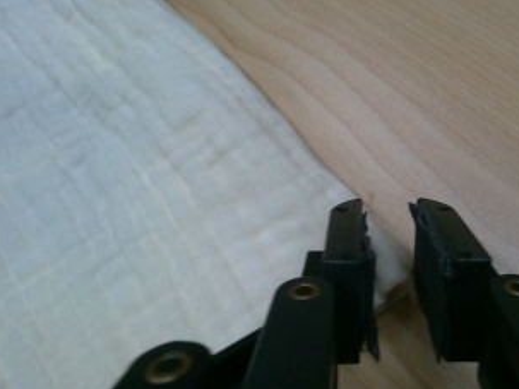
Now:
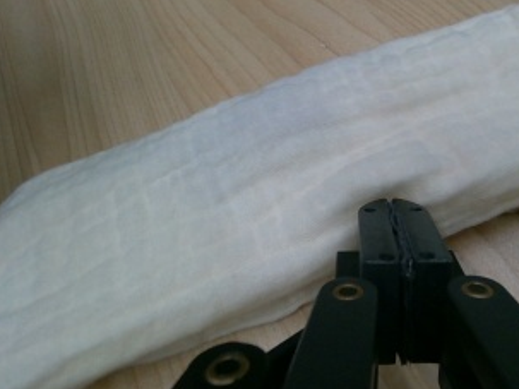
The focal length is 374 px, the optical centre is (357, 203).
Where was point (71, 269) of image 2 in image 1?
out of view
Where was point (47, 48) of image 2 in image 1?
out of view
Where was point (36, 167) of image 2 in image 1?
out of view
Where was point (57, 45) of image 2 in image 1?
out of view
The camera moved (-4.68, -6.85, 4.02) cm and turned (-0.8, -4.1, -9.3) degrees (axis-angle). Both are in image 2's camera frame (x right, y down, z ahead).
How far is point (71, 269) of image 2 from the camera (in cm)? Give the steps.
Same point in image 1: out of view, so can't triangulate
Depth by eye ≈ 8.4 cm
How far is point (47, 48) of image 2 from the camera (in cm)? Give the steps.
Same point in image 1: out of view, so can't triangulate
Depth by eye ≈ 16.3 cm
